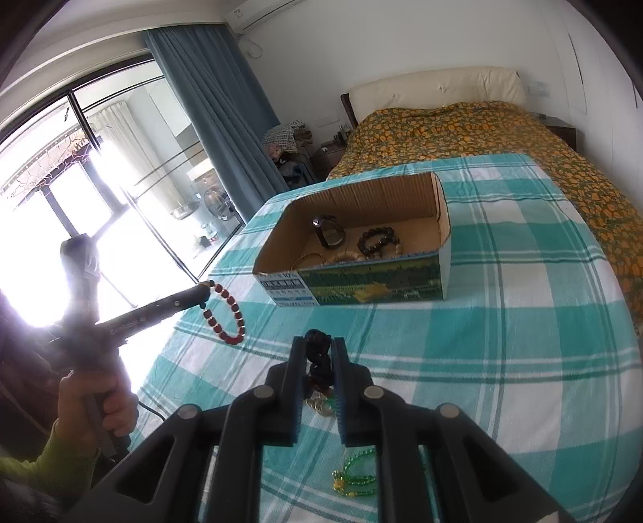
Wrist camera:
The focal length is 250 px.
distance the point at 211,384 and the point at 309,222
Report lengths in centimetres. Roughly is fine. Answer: 37
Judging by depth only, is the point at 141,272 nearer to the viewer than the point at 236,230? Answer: no
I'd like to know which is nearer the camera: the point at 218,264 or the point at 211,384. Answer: point at 211,384
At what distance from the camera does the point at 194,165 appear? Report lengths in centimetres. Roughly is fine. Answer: 239
